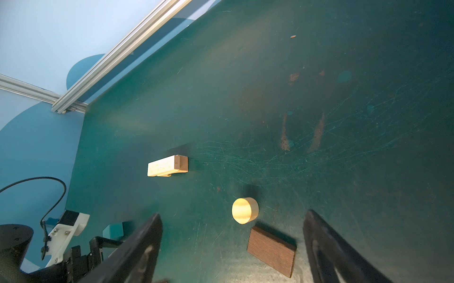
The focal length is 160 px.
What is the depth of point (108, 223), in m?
0.421
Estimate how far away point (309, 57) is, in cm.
26.2
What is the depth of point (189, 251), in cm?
28.1
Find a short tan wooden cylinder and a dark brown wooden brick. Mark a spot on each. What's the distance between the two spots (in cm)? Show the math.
Short tan wooden cylinder: pixel (245, 207), depth ~ 22.1 cm
Dark brown wooden brick: pixel (273, 251), depth ~ 20.5 cm
Difference in the image plane ~ 5.7 cm
Depth difference = 22.1 - 20.5 = 1.6 cm
Distance = sqrt(difference in the image plane**2 + depth difference**2) = sqrt(5.7**2 + 1.6**2) = 5.9 cm
